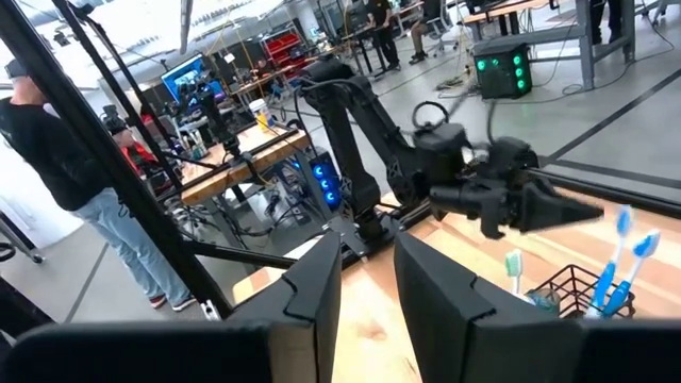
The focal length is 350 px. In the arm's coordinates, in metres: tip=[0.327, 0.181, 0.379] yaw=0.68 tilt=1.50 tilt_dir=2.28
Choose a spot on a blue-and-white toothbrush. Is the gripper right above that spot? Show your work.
Blue-and-white toothbrush: at (603, 285)
Spot straight below the gripper: below the image
Error right in the image ≈ 0.187 m
Error up in the image ≈ 0.218 m
Image right, in the arm's axes = (cos(yaw), sin(yaw)) = (cos(0.68), sin(0.68)) = (0.778, 0.629)
Image up, in the arm's axes = (-sin(yaw), cos(yaw)) = (-0.629, 0.778)
Move = error right * image right + error up * image up = 0.187 * (0.778, 0.629) + 0.218 * (-0.629, 0.778) = (0.008, 0.287) m
New position = tip + move = (0.327, 0.181) + (0.008, 0.287) = (0.335, 0.468) m
Distance to move = sqrt(0.008^2 + 0.287^2) = 0.287 m
Lined up (within 0.02 m)? 0.287 >= 0.02, so no
